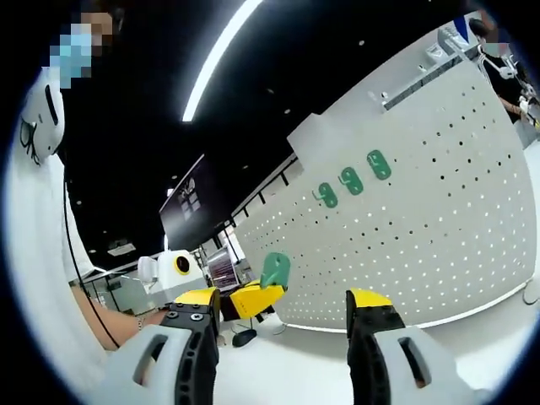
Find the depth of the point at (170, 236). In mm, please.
Approximately 956 mm.
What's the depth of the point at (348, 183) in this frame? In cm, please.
Approximately 26.8 cm.
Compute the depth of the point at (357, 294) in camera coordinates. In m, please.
Approximately 0.093 m.
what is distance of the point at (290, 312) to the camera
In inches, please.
Approximately 18.3 in.
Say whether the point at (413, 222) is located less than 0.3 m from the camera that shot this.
Yes.
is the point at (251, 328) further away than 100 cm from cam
No.
